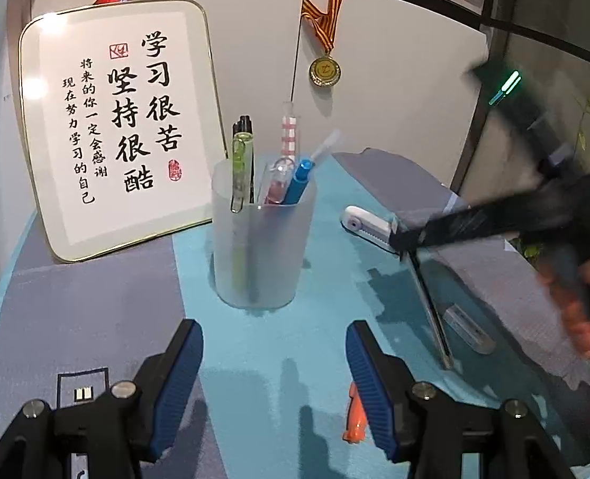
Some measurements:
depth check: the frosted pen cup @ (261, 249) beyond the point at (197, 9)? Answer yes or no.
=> No
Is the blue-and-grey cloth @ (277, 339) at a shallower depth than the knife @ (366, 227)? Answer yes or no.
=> Yes
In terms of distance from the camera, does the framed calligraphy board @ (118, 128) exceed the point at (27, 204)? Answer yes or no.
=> No
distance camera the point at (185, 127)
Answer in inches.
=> 11.2 in, roughly.
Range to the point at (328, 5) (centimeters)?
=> The point at (328, 5) sits about 50.8 cm away.
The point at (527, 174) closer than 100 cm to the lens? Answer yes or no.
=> Yes
